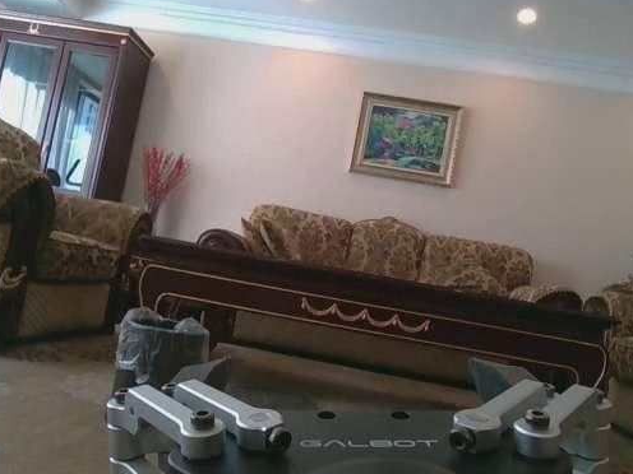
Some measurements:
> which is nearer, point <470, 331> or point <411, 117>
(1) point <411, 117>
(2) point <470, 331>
2
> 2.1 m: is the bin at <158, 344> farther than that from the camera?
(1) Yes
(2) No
2
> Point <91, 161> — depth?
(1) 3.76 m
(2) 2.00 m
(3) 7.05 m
1
